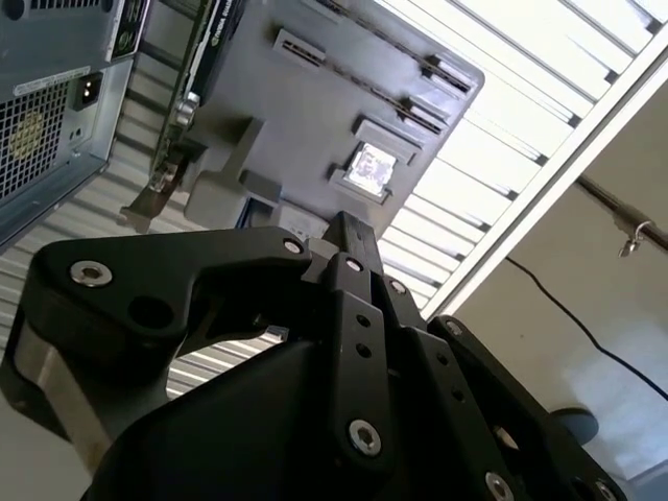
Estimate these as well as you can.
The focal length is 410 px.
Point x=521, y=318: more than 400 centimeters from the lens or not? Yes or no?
no

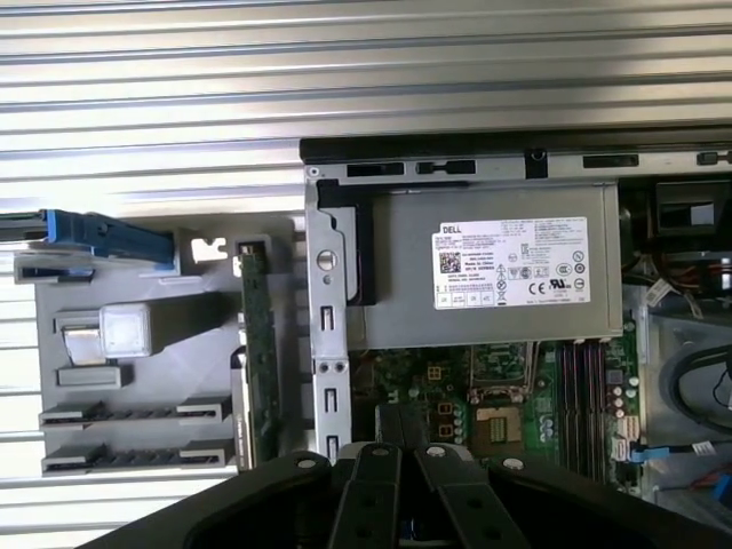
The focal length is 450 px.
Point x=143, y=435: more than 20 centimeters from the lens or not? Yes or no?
yes

